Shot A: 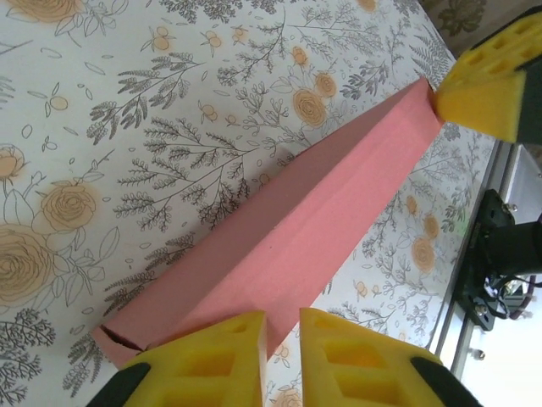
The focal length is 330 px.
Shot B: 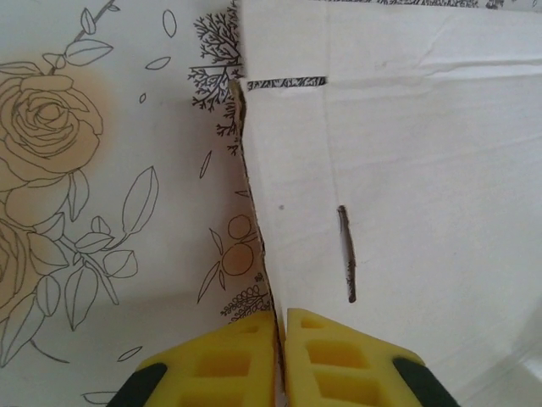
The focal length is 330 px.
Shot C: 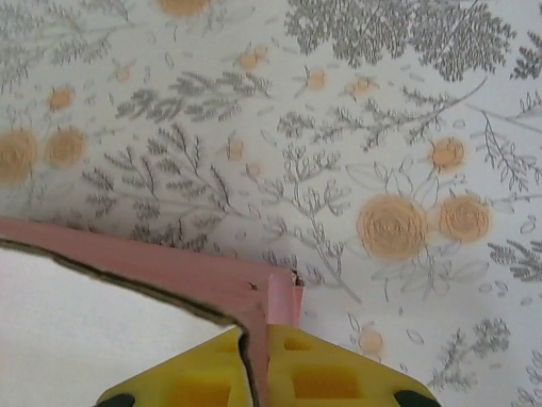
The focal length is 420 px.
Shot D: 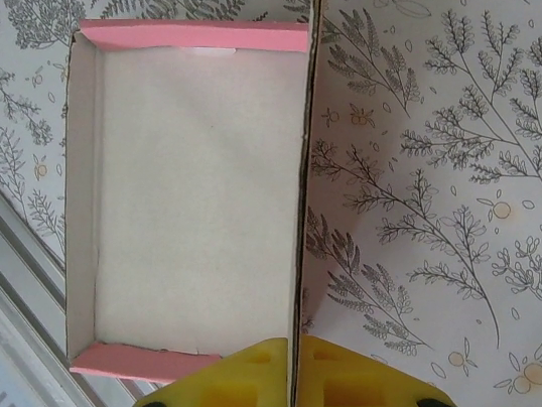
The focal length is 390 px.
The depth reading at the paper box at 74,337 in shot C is 23.3 cm.
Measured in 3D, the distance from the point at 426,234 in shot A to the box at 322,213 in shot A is 30.2 cm.
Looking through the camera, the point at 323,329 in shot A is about 7.7 cm away.
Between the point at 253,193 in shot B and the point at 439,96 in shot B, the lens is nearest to the point at 253,193 in shot B.
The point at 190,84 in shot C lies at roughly 27.8 cm from the camera.
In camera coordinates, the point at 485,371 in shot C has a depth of 22.7 cm.
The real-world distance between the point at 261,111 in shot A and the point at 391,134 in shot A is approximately 15.7 cm.
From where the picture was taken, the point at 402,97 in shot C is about 26.0 cm away.
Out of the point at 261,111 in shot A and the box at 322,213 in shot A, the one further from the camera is the point at 261,111 in shot A.
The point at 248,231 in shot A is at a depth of 13.0 cm.
